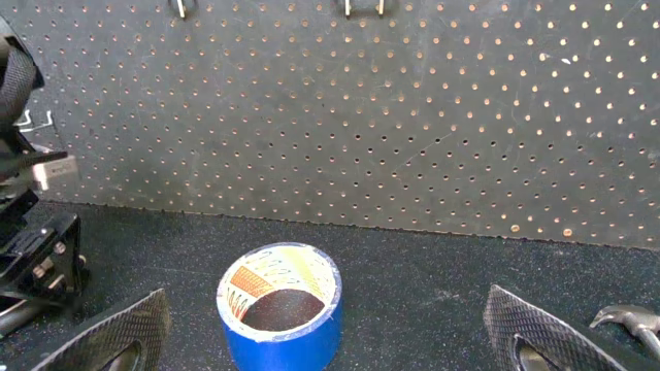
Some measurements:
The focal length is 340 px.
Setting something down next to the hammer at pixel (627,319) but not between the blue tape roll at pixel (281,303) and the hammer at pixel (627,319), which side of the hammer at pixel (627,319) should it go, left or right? Right.
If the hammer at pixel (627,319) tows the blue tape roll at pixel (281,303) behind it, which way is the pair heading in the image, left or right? Right.
